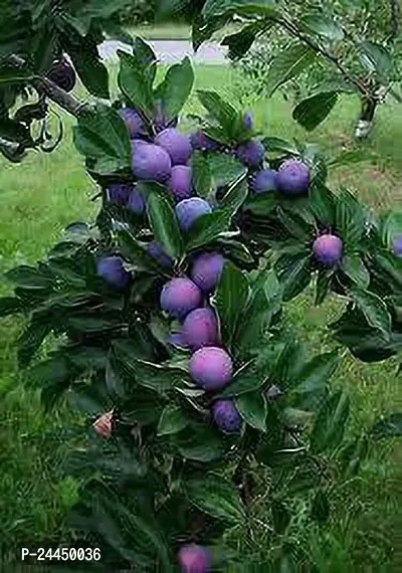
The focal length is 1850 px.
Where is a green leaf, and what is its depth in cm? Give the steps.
Pixel: (230, 300)
Edges: (226, 345), (234, 265)
Apparent size = sqrt((234 - 226)^2 + (345 - 265)^2) = 80 px
True size ≈ 7.7 cm
Distance = focal length * true size / apparent size = 1850 * 7.7 / 80 = 178.1 cm
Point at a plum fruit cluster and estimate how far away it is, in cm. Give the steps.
Pixel: (202, 264)
Edges: (194, 132), (210, 566)
Apparent size = sqrt((210 - 194)^2 + (566 - 132)^2) = 434 px
True size ≈ 44.2 cm
Distance = focal length * true size / apparent size = 1850 * 44.2 / 434 = 188.4 cm
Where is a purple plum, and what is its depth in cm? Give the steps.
Pixel: (211, 368)
Edges: (200, 349), (223, 387)
Apparent size = sqrt((223 - 200)^2 + (387 - 349)^2) = 44 px
True size ≈ 4.3 cm
Distance = focal length * true size / apparent size = 1850 * 4.3 / 44 = 180.8 cm
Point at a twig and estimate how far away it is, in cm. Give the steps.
Pixel: (53, 91)
Edges: (9, 57), (82, 114)
Apparent size = sqrt((82 - 9)^2 + (114 - 57)^2) = 93 px
True size ≈ 10.7 cm
Distance = focal length * true size / apparent size = 1850 * 10.7 / 93 = 212.8 cm
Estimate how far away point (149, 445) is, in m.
1.925
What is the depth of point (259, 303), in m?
1.798
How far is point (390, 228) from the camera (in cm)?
207.9
